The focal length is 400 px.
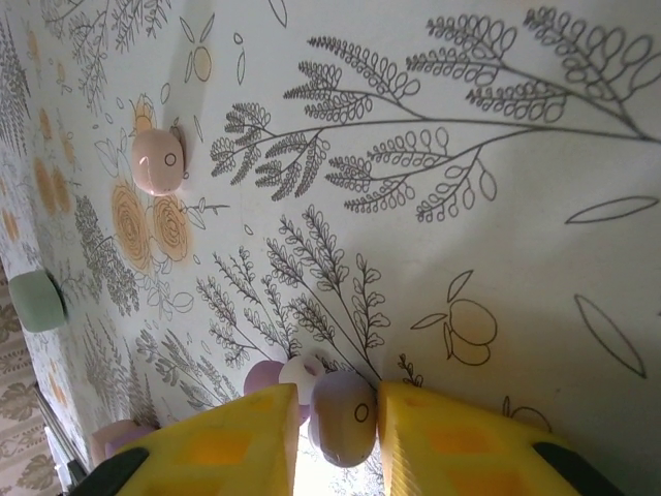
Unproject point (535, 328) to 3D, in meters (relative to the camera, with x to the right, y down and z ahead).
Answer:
(0.034, 0.013, 0.067)

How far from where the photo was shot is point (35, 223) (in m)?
0.33

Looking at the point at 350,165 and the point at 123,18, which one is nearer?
the point at 350,165

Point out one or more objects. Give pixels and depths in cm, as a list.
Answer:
- table [496,207]: 6.7 cm

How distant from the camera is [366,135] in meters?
0.08

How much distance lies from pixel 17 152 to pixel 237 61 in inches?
12.06

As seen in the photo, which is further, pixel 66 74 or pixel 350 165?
pixel 66 74

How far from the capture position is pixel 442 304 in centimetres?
7.8

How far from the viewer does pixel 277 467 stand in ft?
0.21

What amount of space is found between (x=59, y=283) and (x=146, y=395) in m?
0.16

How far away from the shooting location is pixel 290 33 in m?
0.09

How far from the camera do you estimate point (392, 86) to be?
7.4 centimetres

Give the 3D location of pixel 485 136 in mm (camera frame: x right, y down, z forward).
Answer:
(25, -18, 65)

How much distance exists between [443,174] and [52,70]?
0.23 meters

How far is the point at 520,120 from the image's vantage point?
6.1 centimetres

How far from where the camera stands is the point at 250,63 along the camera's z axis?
0.10 meters

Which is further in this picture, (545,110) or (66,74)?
(66,74)
